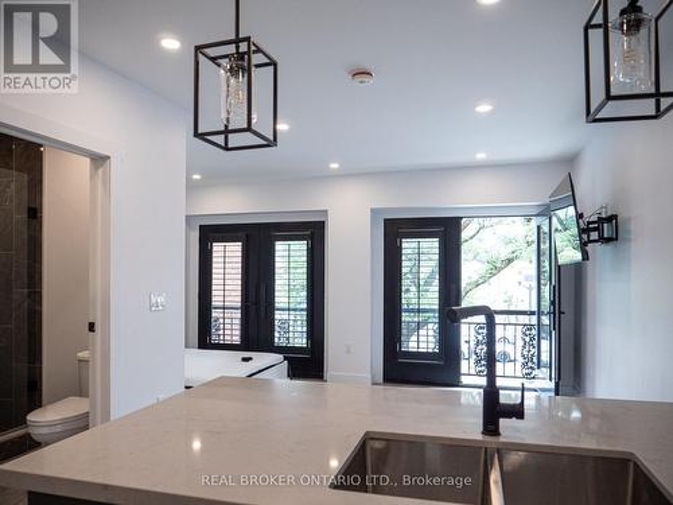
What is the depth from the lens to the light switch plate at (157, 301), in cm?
302.5
